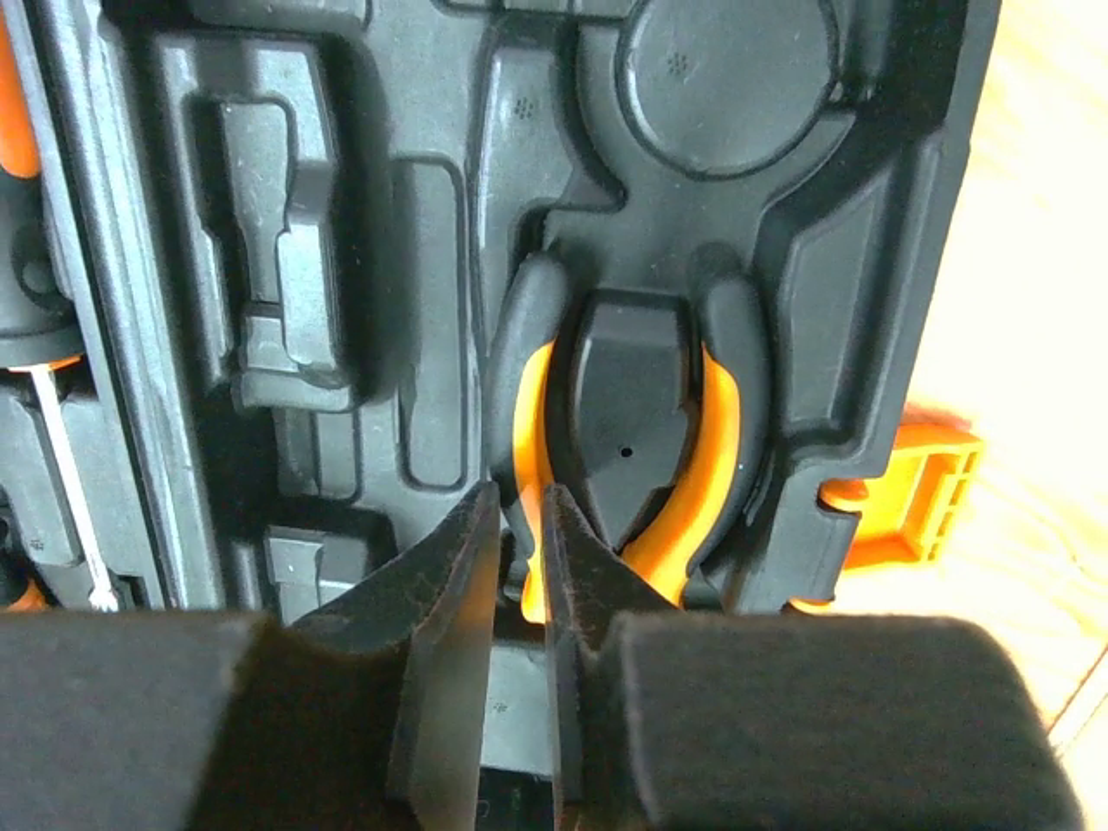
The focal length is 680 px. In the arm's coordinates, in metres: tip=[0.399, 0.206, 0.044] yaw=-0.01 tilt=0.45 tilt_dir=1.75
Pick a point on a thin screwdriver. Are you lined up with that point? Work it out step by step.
Thin screwdriver: pixel (40, 336)
Where the gripper would land: (520, 499)
Gap right in the picture ≈ -0.100 m
Gap up in the picture ≈ 0.036 m
Picture right, in the arm's axes = (cos(yaw), sin(yaw)) = (cos(-0.01), sin(-0.01)) = (1.000, -0.010)
Picture up, in the arm's axes = (-sin(yaw), cos(yaw)) = (0.010, 1.000)
Move = gap right × picture right + gap up × picture up = -0.100 × (1.000, -0.010) + 0.036 × (0.010, 1.000) = (-0.100, 0.037) m
Target = tip + move = (0.399, 0.206) + (-0.100, 0.037) = (0.299, 0.243) m
Length of the move = √((-0.100)² + 0.037²) = 0.107 m
Lined up (within 0.02 m)? 0.107 ≥ 0.02, so no
